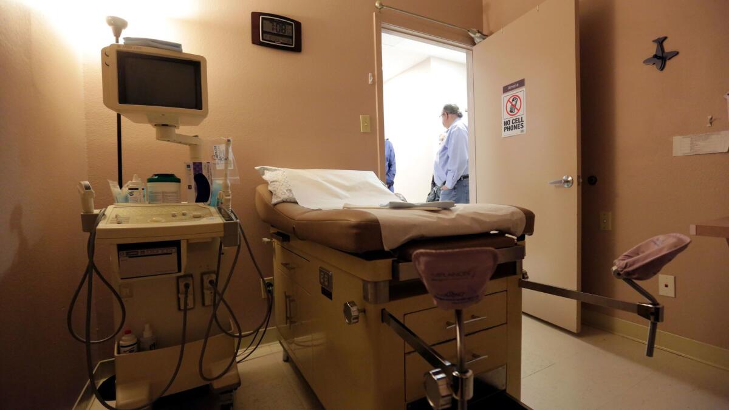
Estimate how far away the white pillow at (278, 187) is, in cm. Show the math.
Endpoints: (255, 167), (296, 202)
Physical span ≈ 23.3 cm
Span in pixels = sqrt((296 - 255)^2 + (202 - 167)^2) = 54 px
Focal length ≈ 320 px
Depth = focal length * physical span / span in pixels = 320 * 23.3 / 54 = 138.1 cm
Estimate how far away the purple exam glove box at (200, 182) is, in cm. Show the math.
Endpoints: (198, 161), (198, 202)
Physical span ≈ 15.5 cm
Span in pixels = 202 - 161 = 41 px
Depth = focal length * physical span / span in pixels = 320 * 15.5 / 41 = 121.0 cm
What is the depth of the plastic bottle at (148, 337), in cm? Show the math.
Endpoints: (147, 323), (148, 350)
Physical span ≈ 9.0 cm
Span in pixels = sqrt((148 - 147)^2 + (350 - 323)^2) = 27 px
Depth = focal length * physical span / span in pixels = 320 * 9.0 / 27 = 106.7 cm
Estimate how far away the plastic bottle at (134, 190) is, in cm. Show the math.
Endpoints: (134, 174), (134, 203)
Physical span ≈ 10.1 cm
Span in pixels = 203 - 174 = 29 px
Depth = focal length * physical span / span in pixels = 320 * 10.1 / 29 = 111.4 cm
